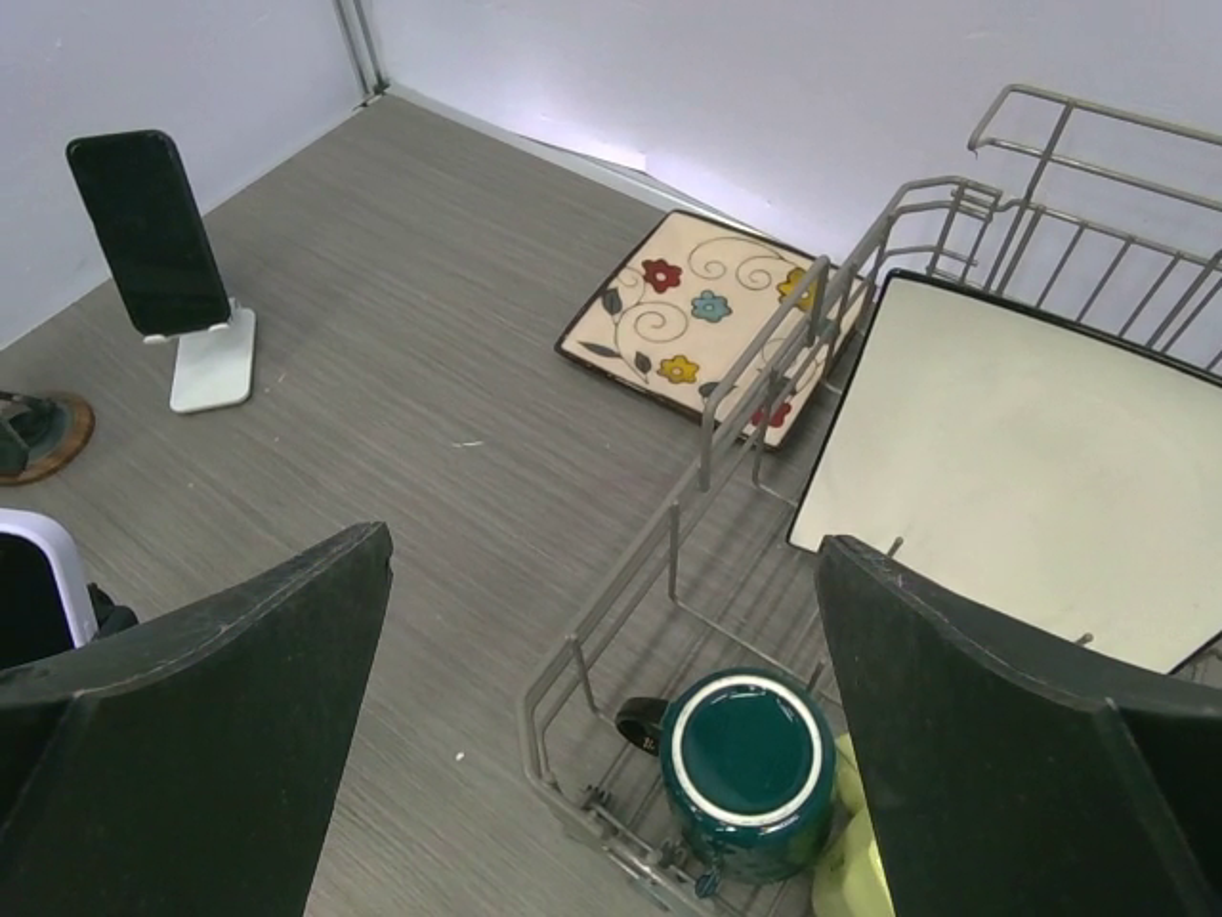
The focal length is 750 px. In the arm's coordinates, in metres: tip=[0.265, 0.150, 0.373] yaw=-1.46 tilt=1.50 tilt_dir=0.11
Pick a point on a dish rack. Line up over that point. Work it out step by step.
Dish rack: pixel (707, 593)
Where the gripper would land: (626, 832)
Gap right in the picture ≈ 0.057 m
Gap up in the picture ≈ 0.158 m
Picture right, in the arm's axes = (cos(yaw), sin(yaw)) = (cos(-1.46), sin(-1.46)) = (0.111, -0.994)
Picture up, in the arm's axes = (-sin(yaw), cos(yaw)) = (0.994, 0.111)
Move = gap right × picture right + gap up × picture up = 0.057 × (0.111, -0.994) + 0.158 × (0.994, 0.111) = (0.163, -0.039) m
Target = tip + move = (0.265, 0.150) + (0.163, -0.039) = (0.428, 0.111) m
Distance to move = √(0.163² + (-0.039)²) = 0.168 m
Lined up before the move (within 0.02 m)? 0.168 ≥ 0.02, so no
